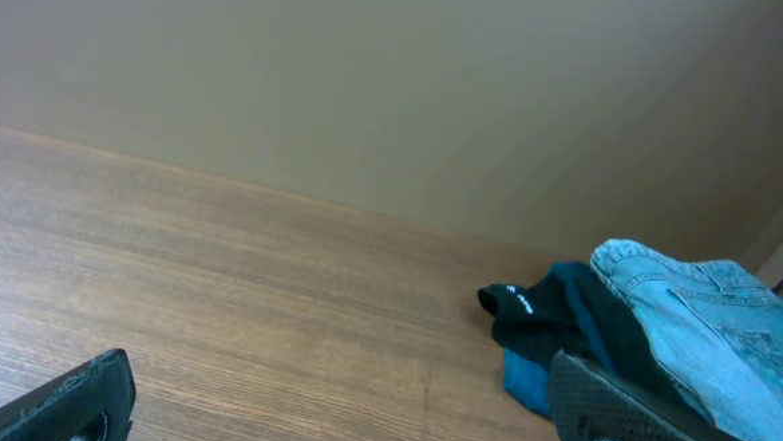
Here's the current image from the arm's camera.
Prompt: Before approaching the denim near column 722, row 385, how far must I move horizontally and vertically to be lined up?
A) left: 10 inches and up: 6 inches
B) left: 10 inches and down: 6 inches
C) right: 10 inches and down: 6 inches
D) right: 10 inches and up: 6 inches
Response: C) right: 10 inches and down: 6 inches

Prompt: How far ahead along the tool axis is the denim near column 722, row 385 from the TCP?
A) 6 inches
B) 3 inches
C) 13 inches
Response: A) 6 inches

